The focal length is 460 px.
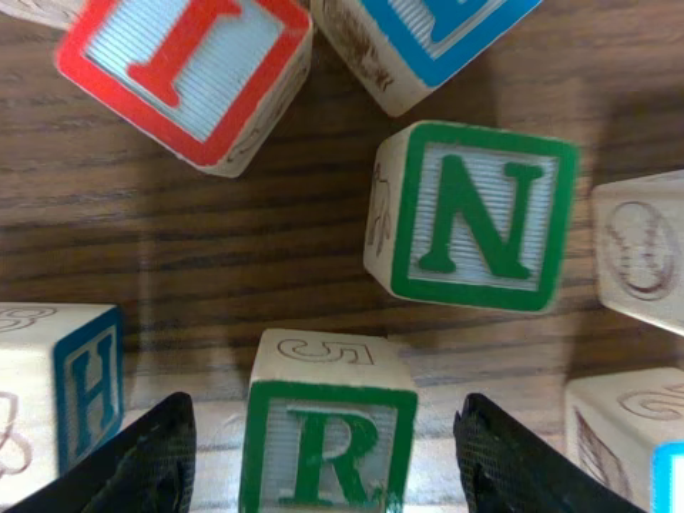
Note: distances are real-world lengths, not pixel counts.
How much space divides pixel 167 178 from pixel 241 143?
0.033 metres

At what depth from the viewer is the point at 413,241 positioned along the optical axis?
3.06 inches

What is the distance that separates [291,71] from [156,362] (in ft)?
0.239

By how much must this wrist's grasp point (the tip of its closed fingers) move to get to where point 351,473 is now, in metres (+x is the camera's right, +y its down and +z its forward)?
(0.007, 0.005, -0.013)

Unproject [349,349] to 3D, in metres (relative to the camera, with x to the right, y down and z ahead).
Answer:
(0.002, 0.019, 0.097)

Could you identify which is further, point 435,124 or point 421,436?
point 421,436

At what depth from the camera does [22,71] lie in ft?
0.317

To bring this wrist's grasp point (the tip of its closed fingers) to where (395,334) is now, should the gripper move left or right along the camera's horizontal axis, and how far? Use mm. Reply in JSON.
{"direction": "right", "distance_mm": 18}

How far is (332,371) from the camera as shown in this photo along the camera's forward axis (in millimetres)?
85

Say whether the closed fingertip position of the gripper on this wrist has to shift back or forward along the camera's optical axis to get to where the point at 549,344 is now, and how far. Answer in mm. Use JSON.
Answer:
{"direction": "forward", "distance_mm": 21}

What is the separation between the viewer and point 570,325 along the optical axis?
0.116 meters

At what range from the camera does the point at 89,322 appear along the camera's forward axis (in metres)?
0.089

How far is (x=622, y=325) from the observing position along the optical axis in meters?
0.117

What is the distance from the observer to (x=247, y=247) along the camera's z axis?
4.17 inches

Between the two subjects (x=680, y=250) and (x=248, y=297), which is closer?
(x=680, y=250)

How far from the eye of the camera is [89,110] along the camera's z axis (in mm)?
99

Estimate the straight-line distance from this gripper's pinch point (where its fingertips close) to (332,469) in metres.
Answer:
0.015

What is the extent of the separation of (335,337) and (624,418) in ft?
0.207

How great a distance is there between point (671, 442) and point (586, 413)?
2.1cm

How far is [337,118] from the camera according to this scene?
0.342 feet

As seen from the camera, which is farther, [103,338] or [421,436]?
[421,436]

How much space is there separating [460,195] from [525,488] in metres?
0.045

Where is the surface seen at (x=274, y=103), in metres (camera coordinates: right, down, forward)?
(-0.012, -0.027, 0.082)

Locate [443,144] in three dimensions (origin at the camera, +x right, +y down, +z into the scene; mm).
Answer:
(16, -18, 76)

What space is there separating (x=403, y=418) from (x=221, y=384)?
0.160 ft
